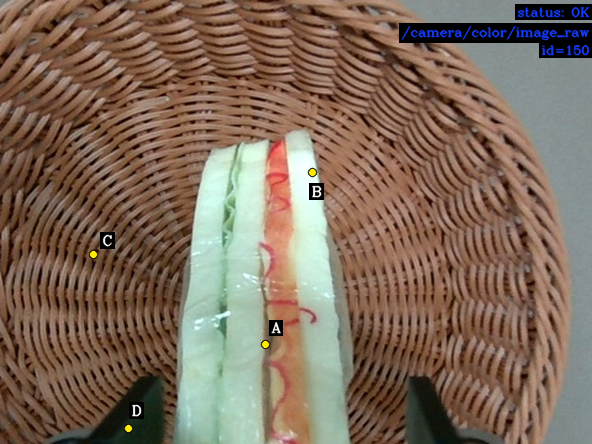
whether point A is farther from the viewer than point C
no
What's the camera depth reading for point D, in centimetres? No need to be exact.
13 centimetres
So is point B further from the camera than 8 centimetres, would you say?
yes
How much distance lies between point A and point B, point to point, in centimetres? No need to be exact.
7 centimetres
